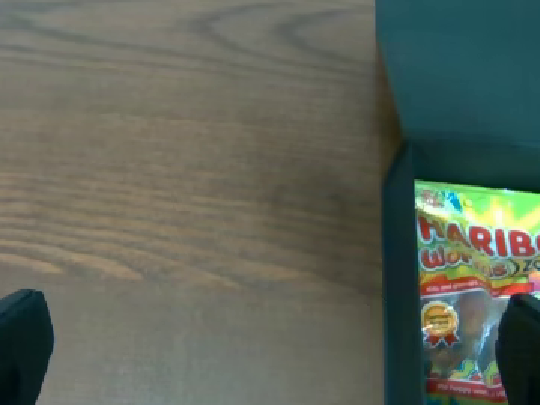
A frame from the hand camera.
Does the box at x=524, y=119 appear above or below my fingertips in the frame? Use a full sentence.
The box at x=524, y=119 appears above the fingertips in the frame.
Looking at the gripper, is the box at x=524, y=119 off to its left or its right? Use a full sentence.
To bring the tool in line with the box at x=524, y=119, nudge it right.
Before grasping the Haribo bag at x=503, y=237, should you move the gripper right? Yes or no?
yes
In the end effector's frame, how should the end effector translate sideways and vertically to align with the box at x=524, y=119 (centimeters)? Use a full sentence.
To line the gripper up with the box at x=524, y=119 in its own frame, it should move 18.1 centimeters to the right and 6.4 centimeters down.
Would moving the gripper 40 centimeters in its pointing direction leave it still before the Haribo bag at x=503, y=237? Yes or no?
no
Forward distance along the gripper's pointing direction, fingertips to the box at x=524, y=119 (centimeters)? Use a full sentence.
The remaining forward travel before the fingers are even with the box at x=524, y=119 is 25.0 centimeters.
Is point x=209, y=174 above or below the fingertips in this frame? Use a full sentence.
In the frame, point x=209, y=174 is above the fingertips.
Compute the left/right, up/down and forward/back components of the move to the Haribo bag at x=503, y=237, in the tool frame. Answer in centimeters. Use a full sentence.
Using the gripper's own axes, the move from the fingertips to the Haribo bag at x=503, y=237 is 16.9 centimeters to the right, 14.4 centimeters down and 21.9 centimeters forward.
